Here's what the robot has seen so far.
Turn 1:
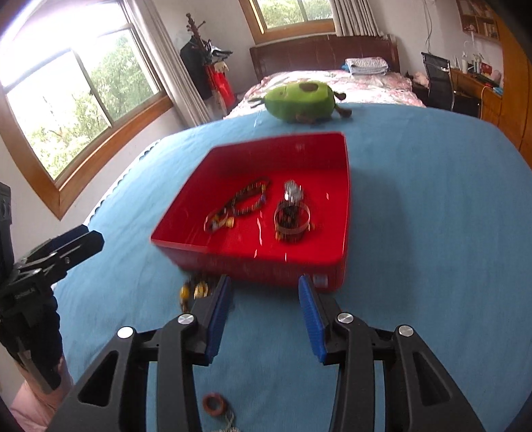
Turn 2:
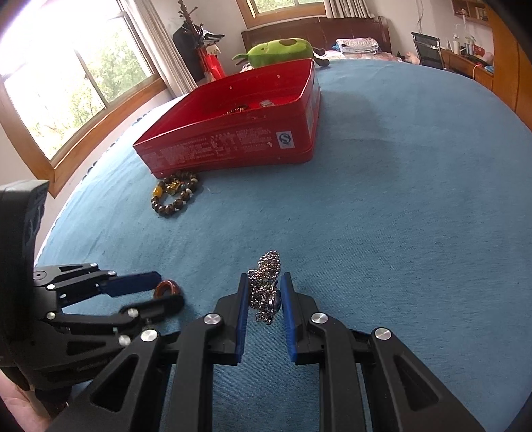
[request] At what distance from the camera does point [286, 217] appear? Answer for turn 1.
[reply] It's 0.288 m away.
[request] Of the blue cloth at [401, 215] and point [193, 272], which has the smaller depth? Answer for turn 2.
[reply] The blue cloth at [401, 215], it seems.
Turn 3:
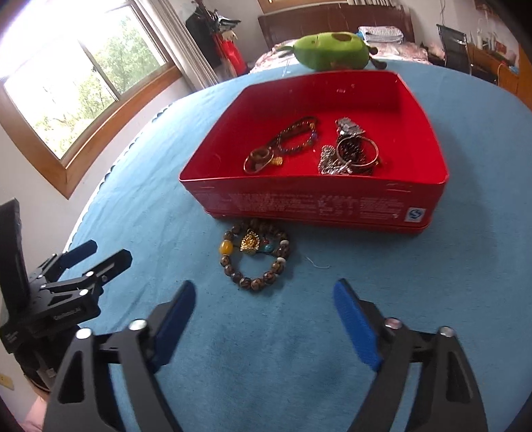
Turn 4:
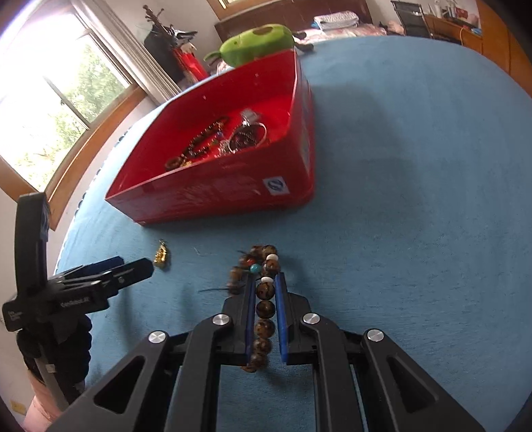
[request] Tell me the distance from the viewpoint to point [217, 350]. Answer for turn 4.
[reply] I'd say 0.063 m.
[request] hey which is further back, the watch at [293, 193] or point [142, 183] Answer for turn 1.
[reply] Point [142, 183] is farther.
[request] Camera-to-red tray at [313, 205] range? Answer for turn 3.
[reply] 0.172 m, roughly.
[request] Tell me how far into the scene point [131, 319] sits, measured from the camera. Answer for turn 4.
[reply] It's about 0.183 m away.
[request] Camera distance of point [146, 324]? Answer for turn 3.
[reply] Looks like 0.067 m.
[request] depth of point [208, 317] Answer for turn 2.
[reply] 0.078 m, roughly.
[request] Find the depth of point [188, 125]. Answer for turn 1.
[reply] That's 1.864 m.
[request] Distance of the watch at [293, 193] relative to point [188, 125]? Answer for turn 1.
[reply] 1.965 m or so.
